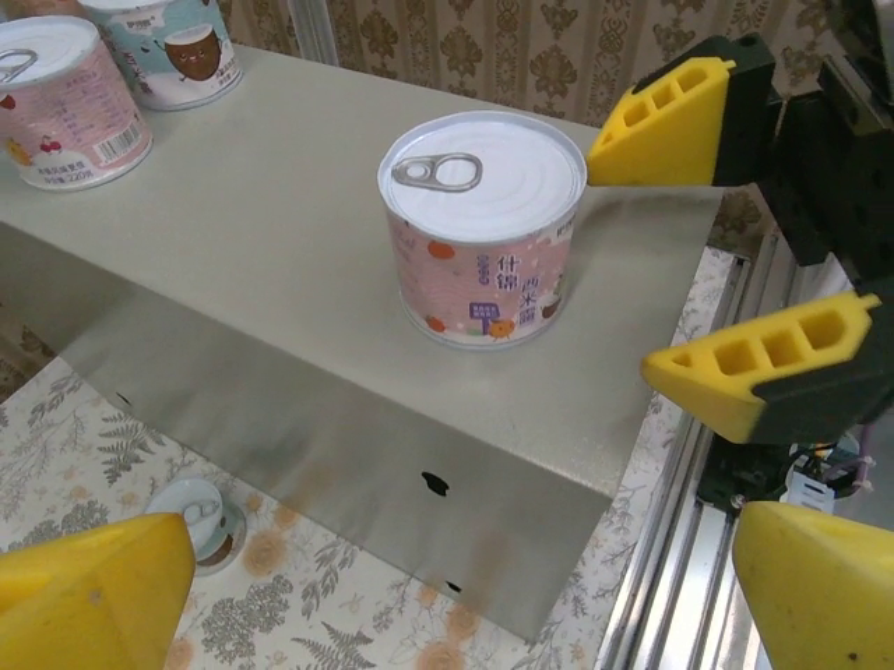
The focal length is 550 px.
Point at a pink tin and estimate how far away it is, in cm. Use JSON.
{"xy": [488, 231], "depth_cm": 18.0}
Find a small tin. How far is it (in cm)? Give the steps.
Pixel: (197, 510)
Edges: (172, 485), (232, 560)
Size in pixels = √((232 − 172)² + (560 − 485)²) = 96 px
Physical size ≈ 9.1 cm
Distance from the camera = focal length × physical size ÷ size in pixels = 550 × 9.1 ÷ 96 = 52.1 cm
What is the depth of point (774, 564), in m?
0.08
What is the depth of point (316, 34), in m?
0.85
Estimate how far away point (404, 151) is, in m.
0.21
